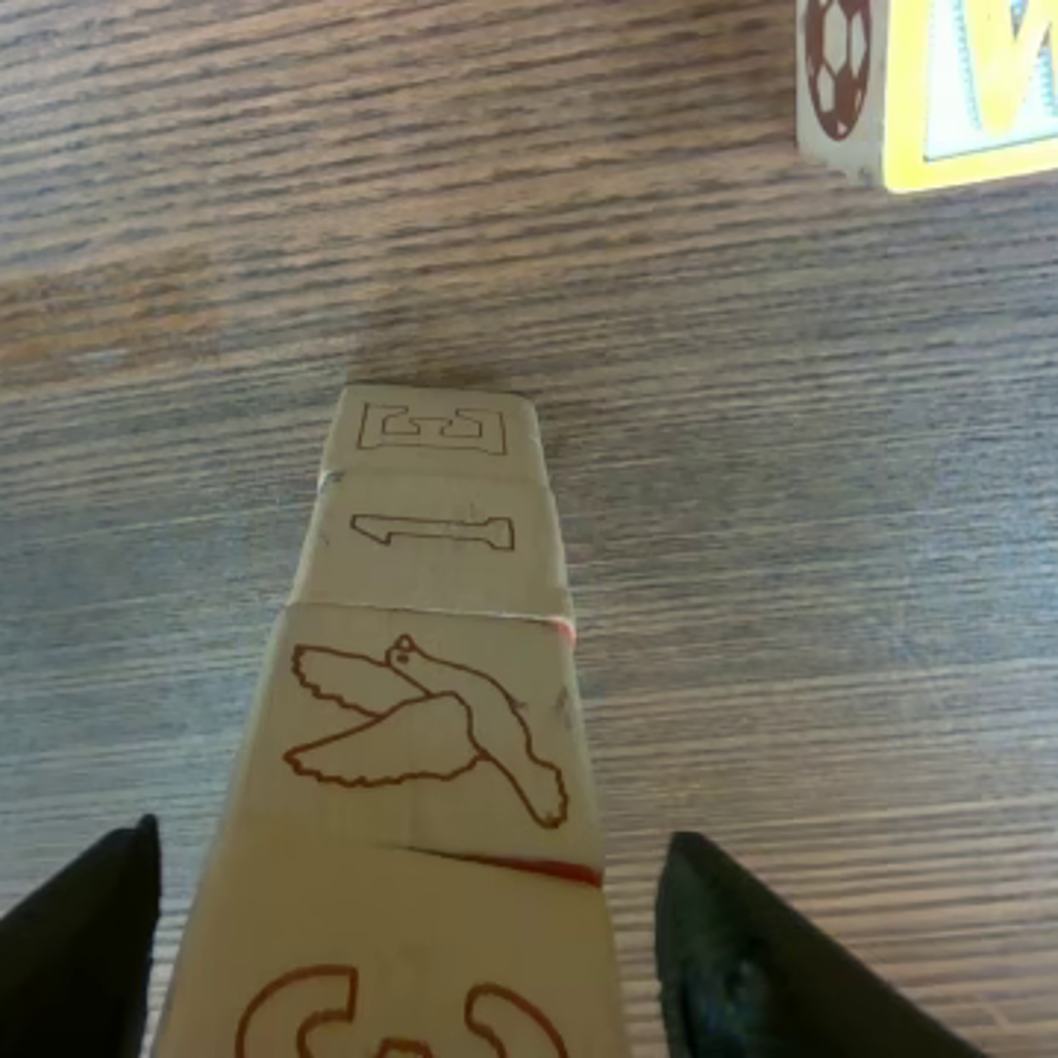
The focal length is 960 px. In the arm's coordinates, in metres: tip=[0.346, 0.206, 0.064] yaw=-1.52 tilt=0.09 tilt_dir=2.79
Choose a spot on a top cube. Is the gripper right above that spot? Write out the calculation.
Top cube: at (407, 430)
Going straight down, the gripper lands at: (425, 516)
Gap right in the picture ≈ -0.003 m
Gap up in the picture ≈ 0.023 m
Picture right, in the arm's axes = (cos(yaw), sin(yaw)) = (cos(-1.52), sin(-1.52)) = (0.051, -0.999)
Picture up, in the arm's axes = (-sin(yaw), cos(yaw)) = (0.999, 0.051)
Move = gap right * picture right + gap up * picture up = -0.003 * (0.051, -0.999) + 0.023 * (0.999, 0.051) = (0.023, 0.004) m
New position = tip + move = (0.346, 0.206) + (0.023, 0.004) = (0.369, 0.210) m
Length of the move = sqrt(0.023^2 + 0.004^2) = 0.023 m
Lined up (within 0.02 m)? 0.023 >= 0.02, so no
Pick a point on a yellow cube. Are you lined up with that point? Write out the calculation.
Yellow cube: at (956, 89)
Going straight down, the gripper lands at: (425, 516)
Gap right in the picture ≈ 0.055 m
Gap up in the picture ≈ 0.069 m
Picture right, in the arm's axes = (cos(yaw), sin(yaw)) = (cos(-1.52), sin(-1.52)) = (0.051, -0.999)
Picture up, in the arm's axes = (-sin(yaw), cos(yaw)) = (0.999, 0.051)
Move = gap right * picture right + gap up * picture up = 0.055 * (0.051, -0.999) + 0.069 * (0.999, 0.051) = (0.072, -0.051) m
New position = tip + move = (0.346, 0.206) + (0.072, -0.051) = (0.418, 0.155) m
Length of the move = sqrt(0.072^2 + (-0.051)^2) = 0.088 m
Lined up (within 0.02 m)? 0.088 >= 0.02, so no
